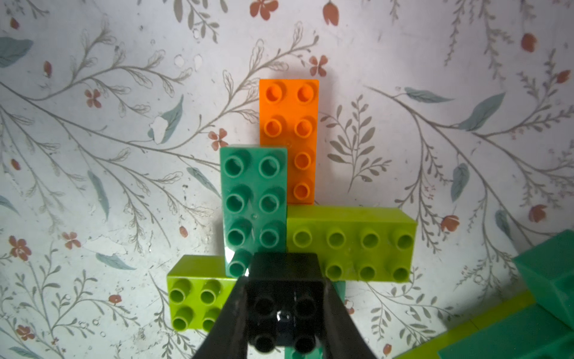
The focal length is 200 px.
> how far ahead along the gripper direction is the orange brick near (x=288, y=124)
43 millimetres forward.
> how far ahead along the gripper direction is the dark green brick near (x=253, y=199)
18 millimetres forward.
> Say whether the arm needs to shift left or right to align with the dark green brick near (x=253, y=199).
Hmm, left.
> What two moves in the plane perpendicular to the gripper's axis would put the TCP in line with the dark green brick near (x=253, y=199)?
The gripper should go 16 millimetres left and 36 millimetres up.
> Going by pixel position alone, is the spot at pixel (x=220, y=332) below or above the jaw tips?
In the image, the spot at pixel (x=220, y=332) is below the jaw tips.
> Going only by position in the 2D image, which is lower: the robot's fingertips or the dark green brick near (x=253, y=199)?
The robot's fingertips are lower in the 2D image.
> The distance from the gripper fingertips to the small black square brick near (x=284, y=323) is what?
16 millimetres.
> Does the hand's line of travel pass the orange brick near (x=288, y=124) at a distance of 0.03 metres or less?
no
